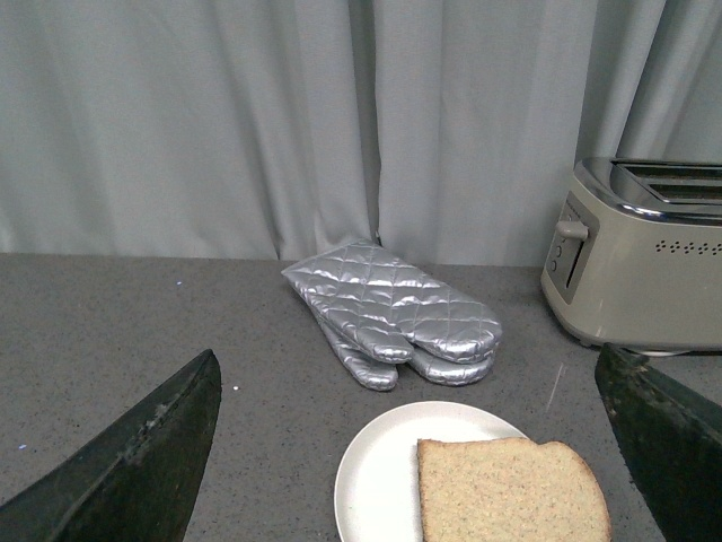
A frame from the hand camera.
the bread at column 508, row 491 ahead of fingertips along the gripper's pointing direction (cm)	14.3
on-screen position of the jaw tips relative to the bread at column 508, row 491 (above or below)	above
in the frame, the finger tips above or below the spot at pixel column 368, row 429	above
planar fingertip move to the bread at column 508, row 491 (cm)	right by 10.7, then down by 25.8
